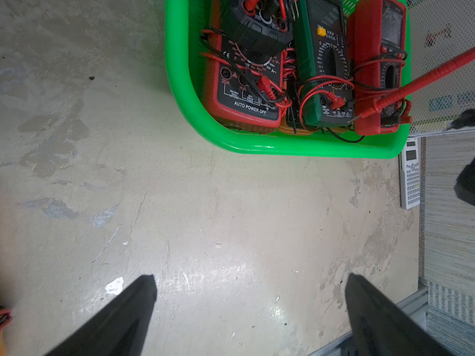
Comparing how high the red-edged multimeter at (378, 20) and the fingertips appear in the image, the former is higher.
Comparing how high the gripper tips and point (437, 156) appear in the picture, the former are lower.
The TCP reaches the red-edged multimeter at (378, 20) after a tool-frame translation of 162 millimeters to the right, 134 millimeters up and 247 millimeters forward.
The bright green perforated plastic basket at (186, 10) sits 178 millimeters from the gripper's fingertips.
